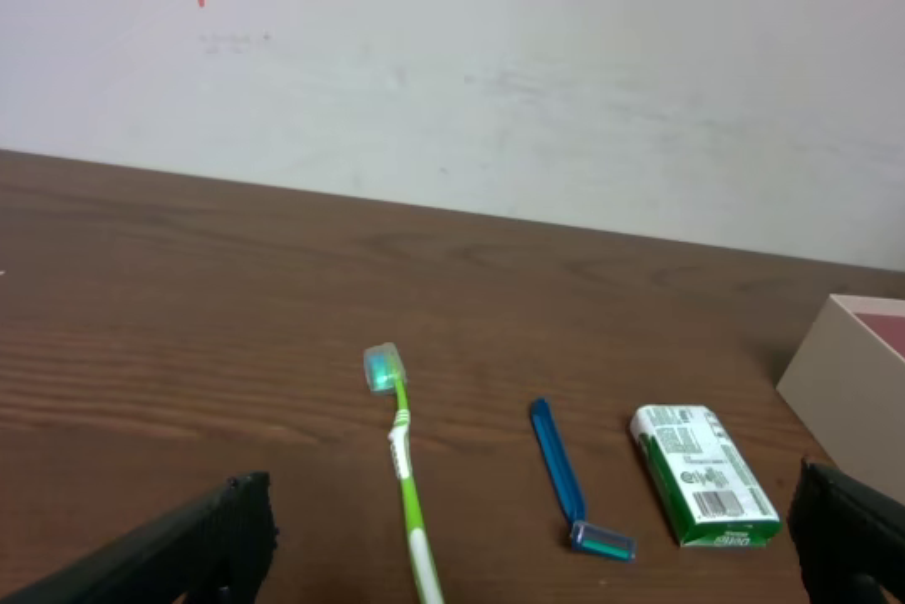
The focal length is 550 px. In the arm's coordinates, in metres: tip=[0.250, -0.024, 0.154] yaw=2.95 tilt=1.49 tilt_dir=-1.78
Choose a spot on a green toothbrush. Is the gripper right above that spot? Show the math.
Green toothbrush: at (386, 374)
Spot straight below the gripper: below the image
Error right in the image: about -0.054 m
Error up in the image: about 0.208 m
Image right, in the arm's axes = (cos(yaw), sin(yaw)) = (cos(2.95), sin(2.95)) = (-0.982, 0.190)
Image up, in the arm's axes = (-sin(yaw), cos(yaw)) = (-0.190, -0.982)
Move = error right * image right + error up * image up = -0.054 * (-0.982, 0.190) + 0.208 * (-0.190, -0.982) = (0.014, -0.215) m
Goal = tip + move = (0.250, -0.024) + (0.014, -0.215) = (0.264, -0.239) m
Length of the move = sqrt(0.014^2 + (-0.215)^2) = 0.215 m
Lined up (within 0.02 m)? 0.215 >= 0.02, so no
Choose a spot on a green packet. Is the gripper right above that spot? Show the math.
Green packet: at (716, 504)
Spot straight below the gripper: below the image
Error right in the image: about 0.137 m
Error up in the image: about 0.129 m
Image right, in the arm's axes = (cos(yaw), sin(yaw)) = (cos(2.95), sin(2.95)) = (-0.982, 0.190)
Image up, in the arm's axes = (-sin(yaw), cos(yaw)) = (-0.190, -0.982)
Move = error right * image right + error up * image up = 0.137 * (-0.982, 0.190) + 0.129 * (-0.190, -0.982) = (-0.159, -0.101) m
Goal = tip + move = (0.250, -0.024) + (-0.159, -0.101) = (0.091, -0.125) m
Length of the move = sqrt((-0.159)^2 + (-0.101)^2) = 0.188 m
Lined up (within 0.02 m)? 0.188 >= 0.02, so no
